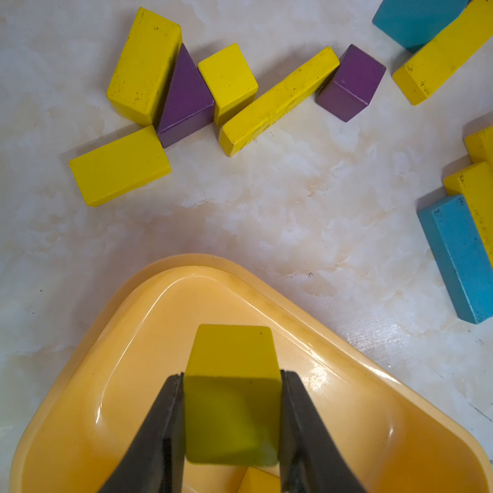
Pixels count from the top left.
Query: need width of the yellow cube seen at (x=233, y=375)
Report lengths in m. Tell me briefly.
Result: Edge to edge, the yellow cube seen at (x=233, y=375) spans 0.028 metres.
